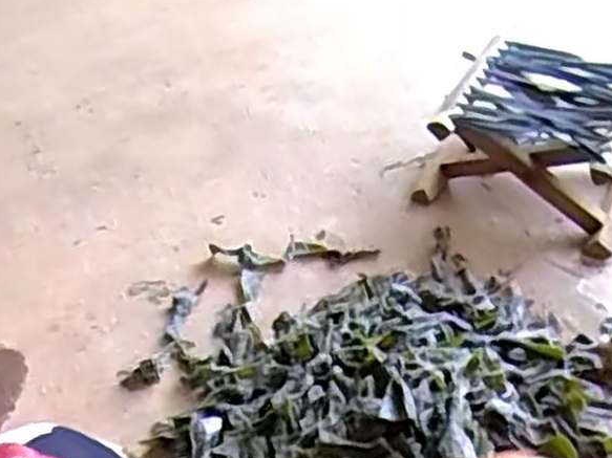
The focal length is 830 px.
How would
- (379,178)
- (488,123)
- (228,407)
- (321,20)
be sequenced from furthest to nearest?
(321,20) > (379,178) > (488,123) > (228,407)

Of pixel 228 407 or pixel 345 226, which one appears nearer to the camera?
pixel 228 407

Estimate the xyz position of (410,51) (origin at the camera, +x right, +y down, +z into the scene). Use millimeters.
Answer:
(202, -343, 1601)

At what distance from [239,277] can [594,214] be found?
453mm

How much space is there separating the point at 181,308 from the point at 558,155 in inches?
19.37

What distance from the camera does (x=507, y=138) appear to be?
1022 mm

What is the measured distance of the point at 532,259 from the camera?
3.434 ft

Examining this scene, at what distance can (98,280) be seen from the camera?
39.16 inches

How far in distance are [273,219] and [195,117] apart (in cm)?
25.2

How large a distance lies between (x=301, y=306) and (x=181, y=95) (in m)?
0.509

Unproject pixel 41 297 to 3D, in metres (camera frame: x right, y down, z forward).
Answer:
(-0.313, 0.081, 0.966)

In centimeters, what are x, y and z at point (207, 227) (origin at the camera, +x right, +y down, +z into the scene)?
(-12.9, -0.1, 107.7)

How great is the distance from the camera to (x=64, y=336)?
3.044ft

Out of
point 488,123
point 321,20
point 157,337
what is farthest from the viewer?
point 321,20

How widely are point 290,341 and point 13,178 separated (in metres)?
0.504

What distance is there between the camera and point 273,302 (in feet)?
3.072

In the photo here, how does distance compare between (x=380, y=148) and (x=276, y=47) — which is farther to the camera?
(x=276, y=47)

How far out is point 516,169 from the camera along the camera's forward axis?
3.645 feet

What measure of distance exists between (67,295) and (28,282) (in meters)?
0.062

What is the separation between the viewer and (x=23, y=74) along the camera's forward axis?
136.4 centimetres

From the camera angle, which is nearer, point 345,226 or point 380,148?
point 345,226

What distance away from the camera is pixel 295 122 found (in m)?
1.256

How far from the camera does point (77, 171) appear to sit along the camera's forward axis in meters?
1.163
